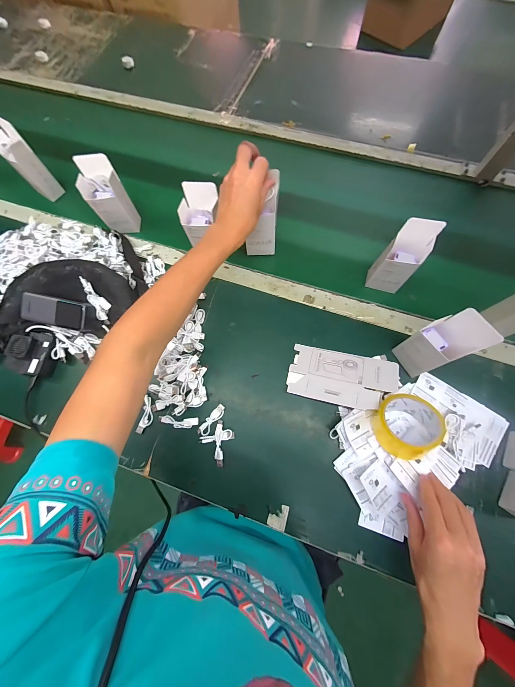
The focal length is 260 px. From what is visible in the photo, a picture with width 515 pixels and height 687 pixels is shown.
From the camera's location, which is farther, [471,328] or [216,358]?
[216,358]

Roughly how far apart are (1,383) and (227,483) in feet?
1.566

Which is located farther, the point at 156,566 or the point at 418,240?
the point at 418,240

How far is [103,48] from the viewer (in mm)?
788

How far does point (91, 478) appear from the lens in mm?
232

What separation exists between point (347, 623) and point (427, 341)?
1.095 m

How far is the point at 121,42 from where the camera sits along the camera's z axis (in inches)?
31.09

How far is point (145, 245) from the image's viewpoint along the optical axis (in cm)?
58.1

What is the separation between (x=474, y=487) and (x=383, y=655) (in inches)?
32.68

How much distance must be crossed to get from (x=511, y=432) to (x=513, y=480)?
0.077 meters

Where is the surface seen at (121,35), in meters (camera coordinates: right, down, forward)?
(-0.421, -0.954, 0.804)

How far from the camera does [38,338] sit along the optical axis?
482 mm

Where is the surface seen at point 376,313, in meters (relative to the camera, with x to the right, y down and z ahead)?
(0.241, -0.060, 0.523)

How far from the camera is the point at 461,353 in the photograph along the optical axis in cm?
38.0

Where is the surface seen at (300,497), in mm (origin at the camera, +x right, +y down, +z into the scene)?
(71, 258, 434)

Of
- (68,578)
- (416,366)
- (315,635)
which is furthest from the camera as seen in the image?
(416,366)

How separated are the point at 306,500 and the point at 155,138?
3.015ft

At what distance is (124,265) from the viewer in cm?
55.6

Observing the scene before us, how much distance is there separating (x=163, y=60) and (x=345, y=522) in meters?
1.271

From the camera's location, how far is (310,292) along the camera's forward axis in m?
0.542

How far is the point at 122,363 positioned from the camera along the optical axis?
301 millimetres

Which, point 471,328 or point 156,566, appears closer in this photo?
point 156,566

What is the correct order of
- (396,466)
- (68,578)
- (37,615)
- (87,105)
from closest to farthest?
(37,615) < (68,578) < (396,466) < (87,105)
